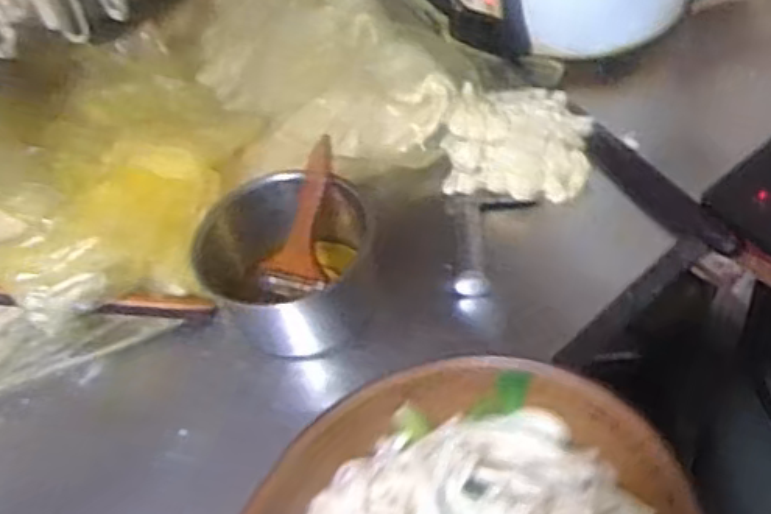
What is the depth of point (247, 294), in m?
0.70
